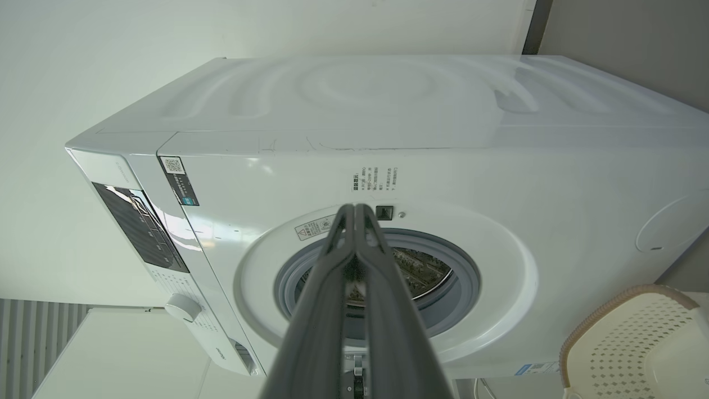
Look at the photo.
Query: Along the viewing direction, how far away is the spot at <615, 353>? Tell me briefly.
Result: Close to 0.482 m.
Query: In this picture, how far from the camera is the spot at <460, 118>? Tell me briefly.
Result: It's about 0.355 m away.
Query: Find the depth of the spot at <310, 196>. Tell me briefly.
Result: About 0.318 m from the camera.
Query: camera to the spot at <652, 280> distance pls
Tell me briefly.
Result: It's 0.446 m away.
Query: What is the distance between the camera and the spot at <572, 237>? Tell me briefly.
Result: It's roughly 0.374 m from the lens.
